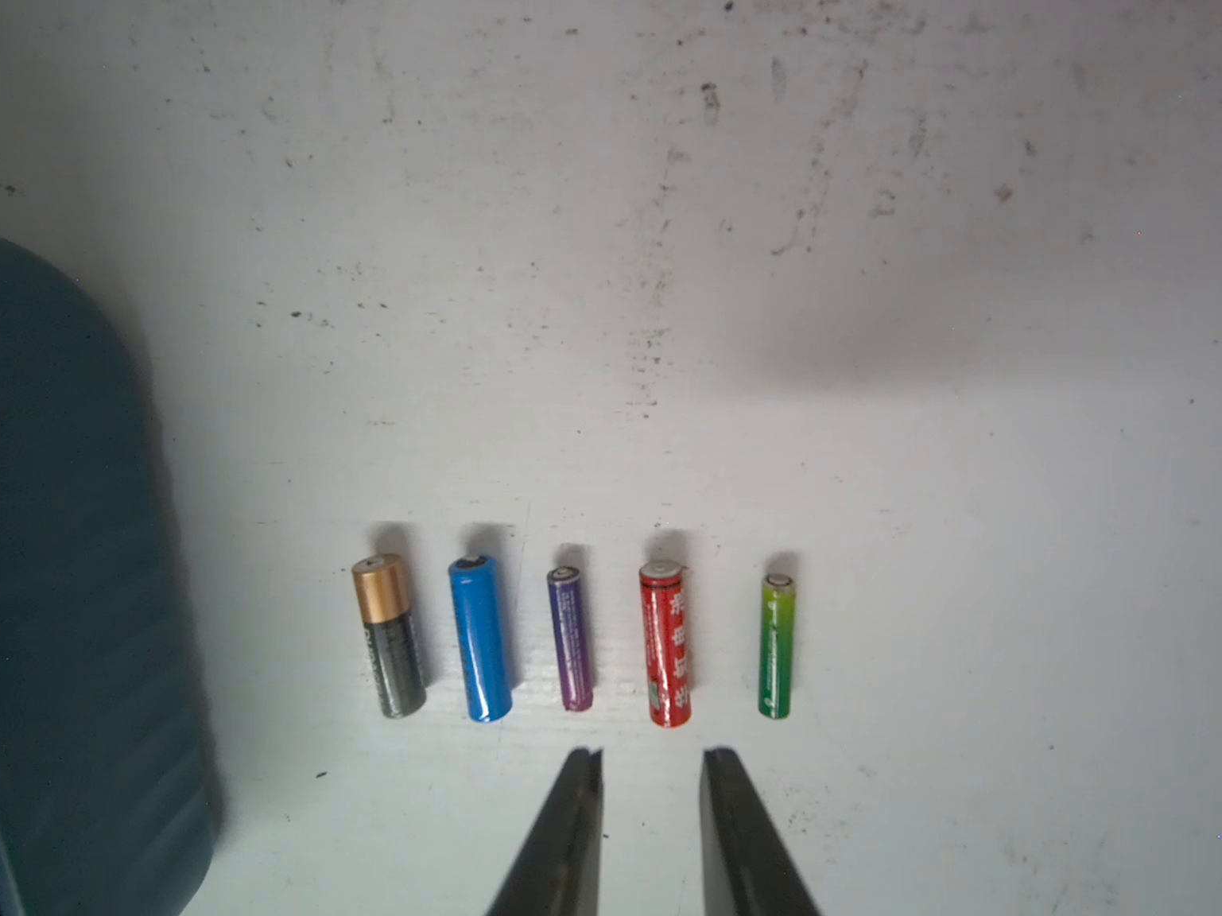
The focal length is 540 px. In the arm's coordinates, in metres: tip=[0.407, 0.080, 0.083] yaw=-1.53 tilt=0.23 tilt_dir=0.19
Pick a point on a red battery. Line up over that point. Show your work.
Red battery: pixel (661, 578)
Spot straight below the gripper: (647, 606)
Error right in the picture: about 0.003 m
Error up in the picture: about 0.008 m
Picture right, in the arm's axes = (cos(yaw), sin(yaw)) = (cos(-1.53), sin(-1.53)) = (0.041, -0.999)
Picture up, in the arm's axes = (-sin(yaw), cos(yaw)) = (0.999, 0.041)
Move = error right * picture right + error up * picture up = 0.003 * (0.041, -0.999) + 0.008 * (0.999, 0.041) = (0.008, -0.003) m
New position = tip + move = (0.407, 0.080) + (0.008, -0.003) = (0.415, 0.077) m
Length of the move = sqrt(0.008^2 + (-0.003)^2) = 0.009 m
Already lined up (within 0.02 m)? 0.009 < 0.02, so yes
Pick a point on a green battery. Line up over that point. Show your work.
Green battery: pixel (777, 621)
Spot straight below the gripper: (647, 606)
Error right in the picture: about 0.039 m
Error up in the picture: about -0.006 m
Picture right, in the arm's axes = (cos(yaw), sin(yaw)) = (cos(-1.53), sin(-1.53)) = (0.041, -0.999)
Picture up, in the arm's axes = (-sin(yaw), cos(yaw)) = (0.999, 0.041)
Move = error right * picture right + error up * picture up = 0.039 * (0.041, -0.999) + (-0.006) * (0.999, 0.041) = (-0.004, -0.039) m
New position = tip + move = (0.407, 0.080) + (-0.004, -0.039) = (0.403, 0.041) m
Length of the move = sqrt((-0.004)^2 + (-0.039)^2) = 0.039 m
Already lined up (within 0.02 m)? 0.039 >= 0.02, so no
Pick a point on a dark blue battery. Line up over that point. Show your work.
Dark blue battery: pixel (475, 591)
Spot straight below the gripper: (647, 606)
Error right in the picture: about -0.052 m
Error up in the picture: about 0.003 m
Picture right, in the arm's axes = (cos(yaw), sin(yaw)) = (cos(-1.53), sin(-1.53)) = (0.041, -0.999)
Picture up, in the arm's axes = (-sin(yaw), cos(yaw)) = (0.999, 0.041)
Move = error right * picture right + error up * picture up = -0.052 * (0.041, -0.999) + 0.003 * (0.999, 0.041) = (0.001, 0.052) m
New position = tip + move = (0.407, 0.080) + (0.001, 0.052) = (0.408, 0.132) m
Length of the move = sqrt(0.001^2 + 0.052^2) = 0.052 m
Already lined up (within 0.02 m)? 0.052 >= 0.02, so no
